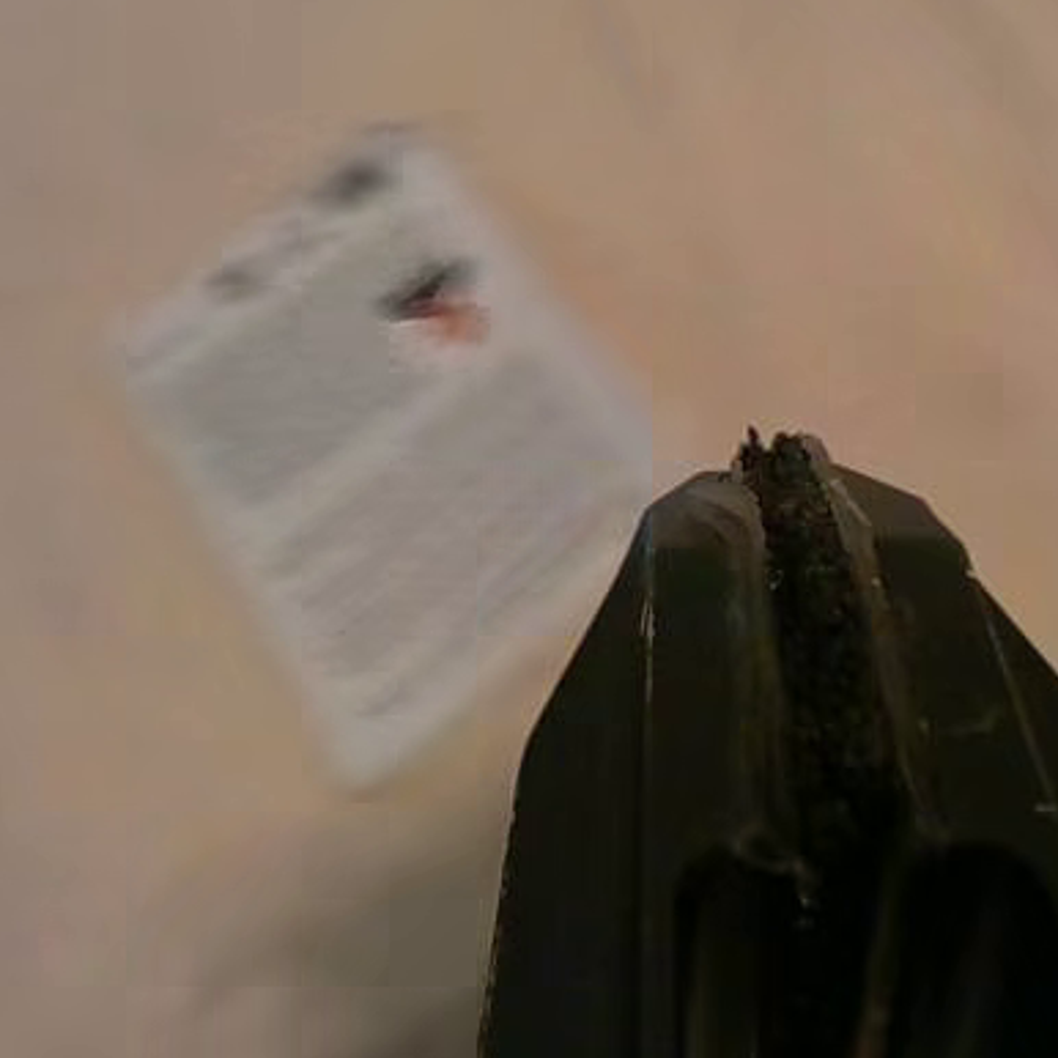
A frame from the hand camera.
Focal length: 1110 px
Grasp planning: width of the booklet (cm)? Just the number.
12.2
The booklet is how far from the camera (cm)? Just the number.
32.9
